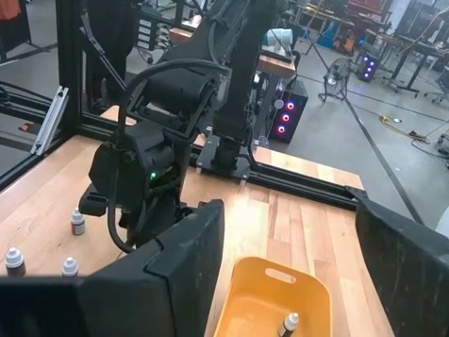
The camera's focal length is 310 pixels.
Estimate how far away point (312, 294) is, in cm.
45.8
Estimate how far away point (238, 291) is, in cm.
47.0
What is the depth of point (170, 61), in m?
0.318
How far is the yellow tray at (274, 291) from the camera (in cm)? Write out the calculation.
Actual size: about 15.2 cm
Opposite edges: (226, 296), (329, 296)
Apparent size = 329 - 226 = 103 px
Distance from the camera = focal length * actual size / apparent size = 310 * 15.2 / 103 = 45.7 cm
